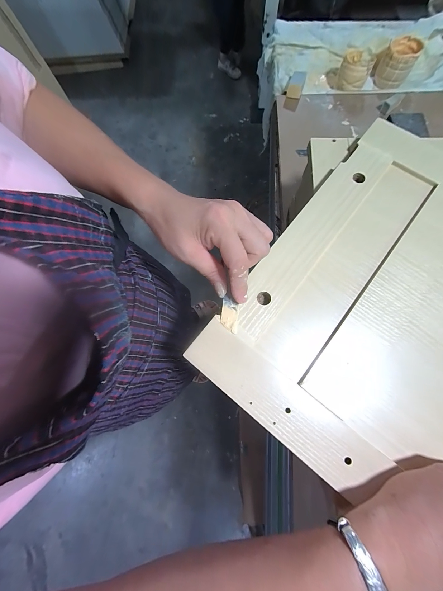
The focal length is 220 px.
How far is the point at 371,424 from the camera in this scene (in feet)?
0.67

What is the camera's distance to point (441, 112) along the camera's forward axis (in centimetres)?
49.9

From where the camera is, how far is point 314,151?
0.976 feet

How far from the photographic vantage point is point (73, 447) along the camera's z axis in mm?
183

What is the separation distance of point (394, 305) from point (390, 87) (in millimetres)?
615

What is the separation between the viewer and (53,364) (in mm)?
162

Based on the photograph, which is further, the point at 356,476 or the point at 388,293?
the point at 388,293

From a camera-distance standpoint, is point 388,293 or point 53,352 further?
point 388,293

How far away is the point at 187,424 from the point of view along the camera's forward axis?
3.930ft

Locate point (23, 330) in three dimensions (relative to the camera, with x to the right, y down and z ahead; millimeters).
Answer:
(-131, 23, 146)

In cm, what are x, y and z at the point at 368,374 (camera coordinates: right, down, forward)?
(14.3, 7.7, 21.4)

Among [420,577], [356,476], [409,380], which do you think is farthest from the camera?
[409,380]

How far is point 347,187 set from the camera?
0.26 m

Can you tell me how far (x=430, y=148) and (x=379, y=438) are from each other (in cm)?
35.1

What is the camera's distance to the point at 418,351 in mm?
220

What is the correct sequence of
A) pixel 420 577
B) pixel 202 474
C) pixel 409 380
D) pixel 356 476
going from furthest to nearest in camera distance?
pixel 202 474, pixel 409 380, pixel 356 476, pixel 420 577

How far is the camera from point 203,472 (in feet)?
3.64

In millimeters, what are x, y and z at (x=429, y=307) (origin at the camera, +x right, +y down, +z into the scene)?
(218, 13, 230)

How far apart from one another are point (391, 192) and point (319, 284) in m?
0.15

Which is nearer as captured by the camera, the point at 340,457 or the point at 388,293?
the point at 340,457

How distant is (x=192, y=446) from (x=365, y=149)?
4.488 ft

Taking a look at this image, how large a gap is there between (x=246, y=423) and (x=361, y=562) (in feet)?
3.65

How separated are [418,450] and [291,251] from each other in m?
0.22
